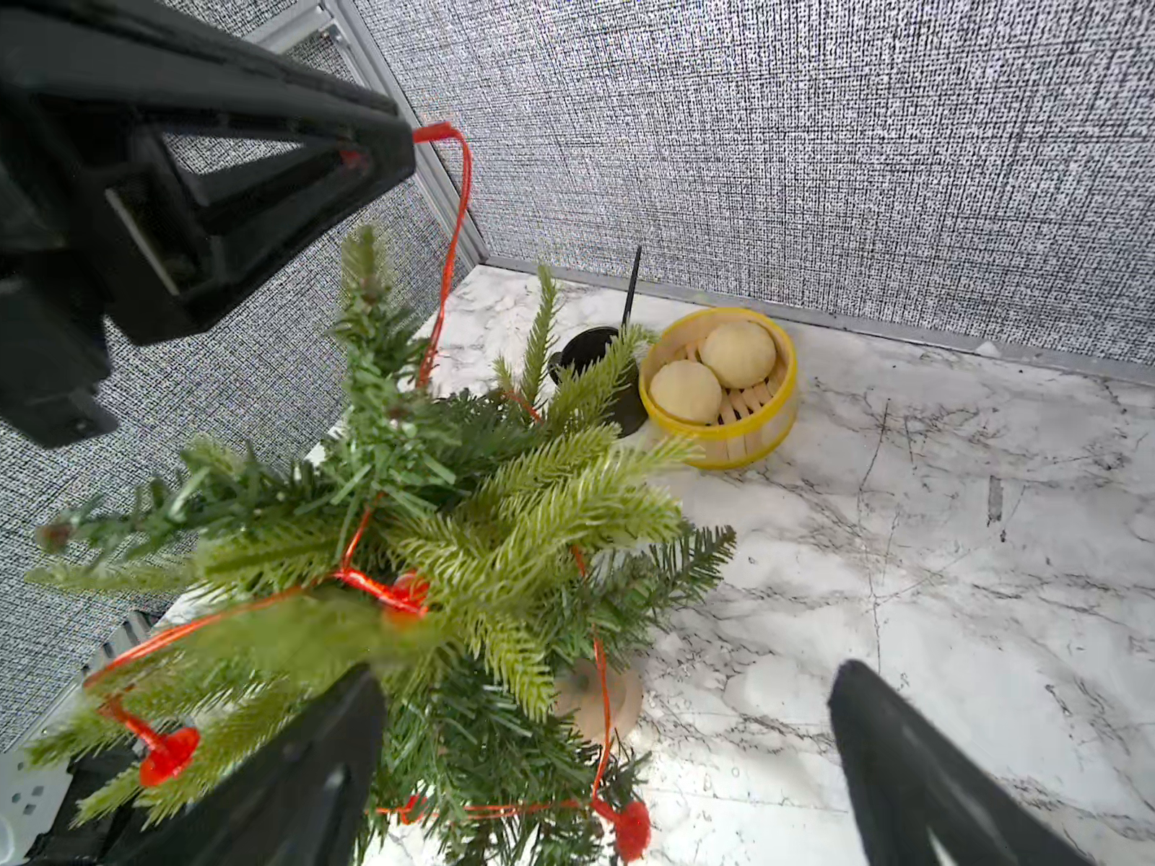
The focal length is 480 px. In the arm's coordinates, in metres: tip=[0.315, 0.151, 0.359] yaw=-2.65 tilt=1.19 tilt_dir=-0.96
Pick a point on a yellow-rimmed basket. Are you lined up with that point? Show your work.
Yellow-rimmed basket: at (756, 419)
Going straight down, the gripper lands at: (748, 820)
Error right in the picture ~ 0.063 m
Error up in the picture ~ 0.278 m
Picture right, in the arm's axes = (cos(yaw), sin(yaw)) = (cos(-2.65), sin(-2.65)) = (-0.882, -0.472)
Picture up, in the arm's axes = (-sin(yaw), cos(yaw)) = (0.472, -0.882)
Move = error right * picture right + error up * picture up = 0.063 * (-0.882, -0.472) + 0.278 * (0.472, -0.882) = (0.076, -0.275) m
Target = tip + move = (0.315, 0.151) + (0.076, -0.275) = (0.391, -0.124) m
Distance to move = sqrt(0.076**2 + (-0.275)**2) = 0.285 m
Lined up (within 0.02 m)? 0.285 >= 0.02, so no
